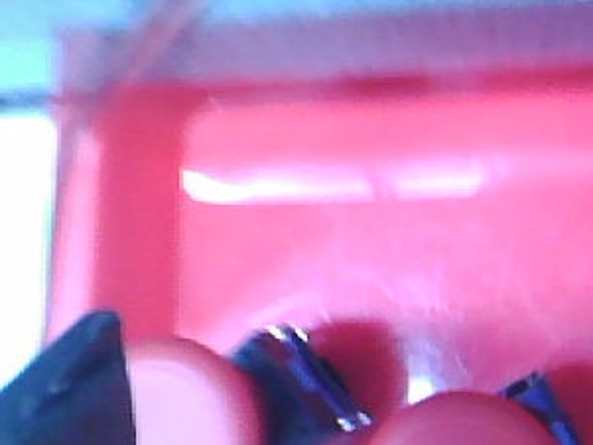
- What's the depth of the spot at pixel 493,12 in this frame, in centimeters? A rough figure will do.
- Approximately 16 cm.
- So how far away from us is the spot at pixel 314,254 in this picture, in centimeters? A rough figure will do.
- Looks like 26 cm.
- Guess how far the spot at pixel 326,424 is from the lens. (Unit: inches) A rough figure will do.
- 9 in from the camera.
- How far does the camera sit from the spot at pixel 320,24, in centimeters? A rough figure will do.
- 17 cm, roughly.
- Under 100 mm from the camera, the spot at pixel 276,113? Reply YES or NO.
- NO
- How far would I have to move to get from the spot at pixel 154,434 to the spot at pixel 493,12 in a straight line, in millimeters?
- The distance is about 97 mm.
